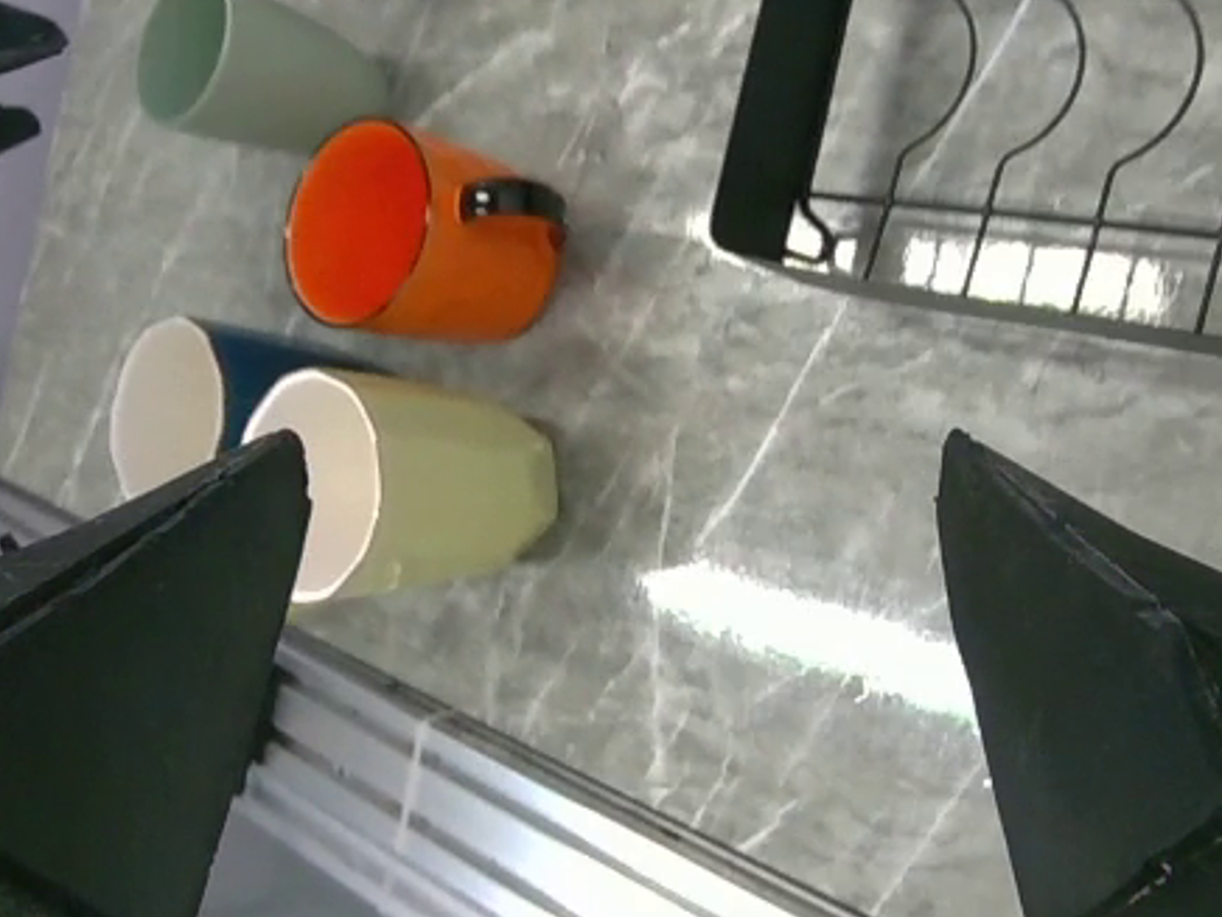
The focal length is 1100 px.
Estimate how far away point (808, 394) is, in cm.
41.2
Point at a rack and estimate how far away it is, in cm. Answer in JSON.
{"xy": [1142, 46], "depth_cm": 35.7}
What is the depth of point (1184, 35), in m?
0.349
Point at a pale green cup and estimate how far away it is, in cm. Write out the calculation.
Location: (231, 68)
Edge pixels: (229, 138), (293, 10)
Apparent size = √((293 − 229)² + (138 − 10)²) = 143 px
True size ≈ 6.7 cm
Distance = focal length × true size ÷ apparent size = 1100 × 6.7 ÷ 143 = 51.5 cm
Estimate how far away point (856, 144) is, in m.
0.414
